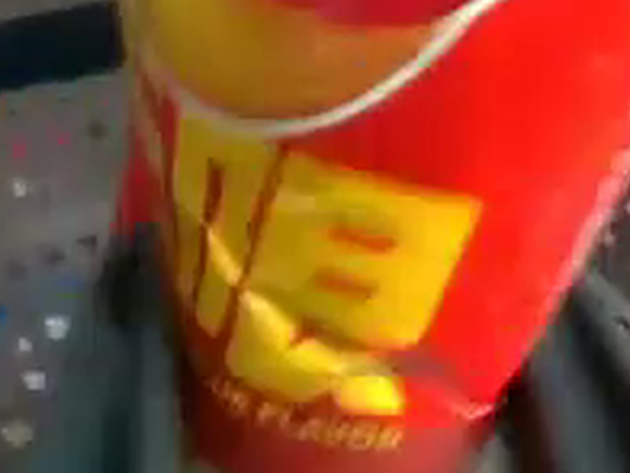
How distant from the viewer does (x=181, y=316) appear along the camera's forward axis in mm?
96

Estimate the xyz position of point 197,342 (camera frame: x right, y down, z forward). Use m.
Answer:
(-0.011, 0.010, 0.095)

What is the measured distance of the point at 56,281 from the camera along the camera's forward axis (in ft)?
0.782

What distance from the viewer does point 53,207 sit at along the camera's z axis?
248 millimetres

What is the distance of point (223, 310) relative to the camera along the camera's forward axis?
90 mm

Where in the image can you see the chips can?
(358, 191)

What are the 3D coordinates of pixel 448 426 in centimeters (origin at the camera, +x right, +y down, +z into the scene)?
(1.2, 1.8, 9.8)

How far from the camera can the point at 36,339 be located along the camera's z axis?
0.227 metres

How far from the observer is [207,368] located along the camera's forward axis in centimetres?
9.6

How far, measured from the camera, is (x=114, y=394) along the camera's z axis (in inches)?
3.66

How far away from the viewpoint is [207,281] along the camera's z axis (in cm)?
9.0
